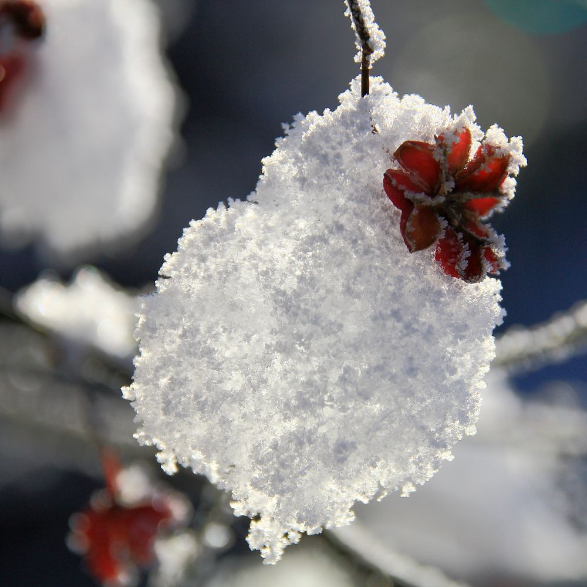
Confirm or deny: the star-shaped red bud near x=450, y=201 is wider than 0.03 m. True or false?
false
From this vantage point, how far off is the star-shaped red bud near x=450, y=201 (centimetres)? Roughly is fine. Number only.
11
